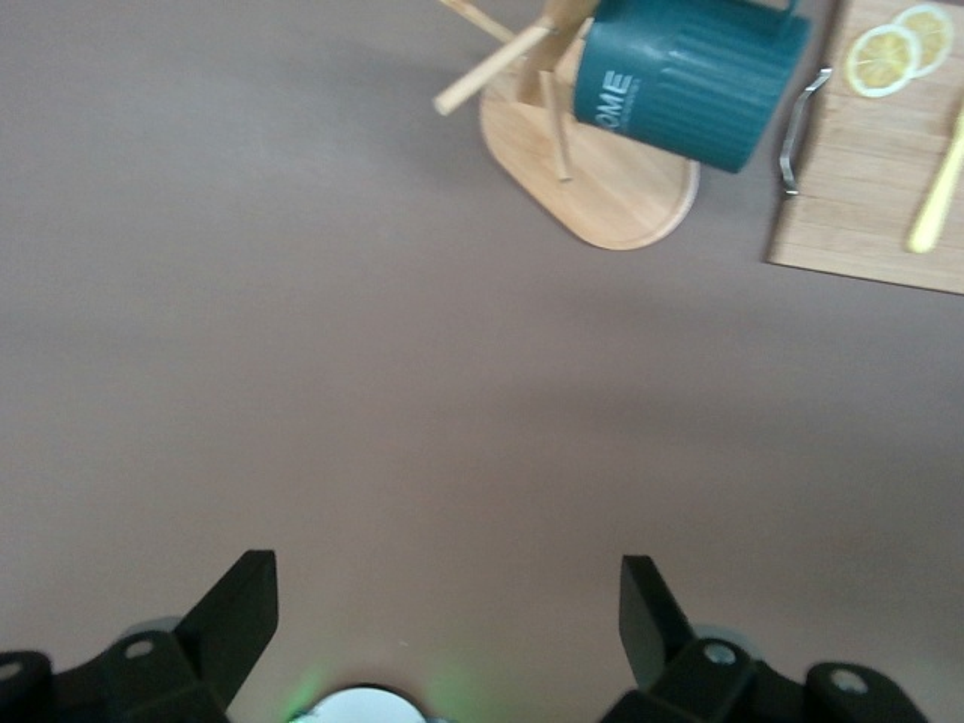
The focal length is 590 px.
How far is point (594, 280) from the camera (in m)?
0.572
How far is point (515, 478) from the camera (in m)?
0.624
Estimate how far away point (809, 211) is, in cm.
54.5
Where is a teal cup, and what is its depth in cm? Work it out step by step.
Location: (684, 76)
Edge pixels: (591, 27), (782, 93)
Span in pixels = √((782 - 591)² + (93 - 27)²) = 202 px
Actual span ≈ 9.6 cm
Distance = focal length · actual span / span in pixels = 590 · 9.6 / 202 = 28.0 cm
